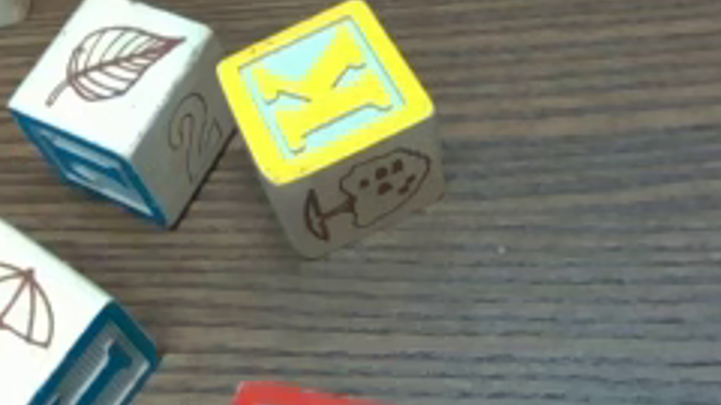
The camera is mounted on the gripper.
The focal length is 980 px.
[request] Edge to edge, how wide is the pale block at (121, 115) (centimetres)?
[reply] 3.9
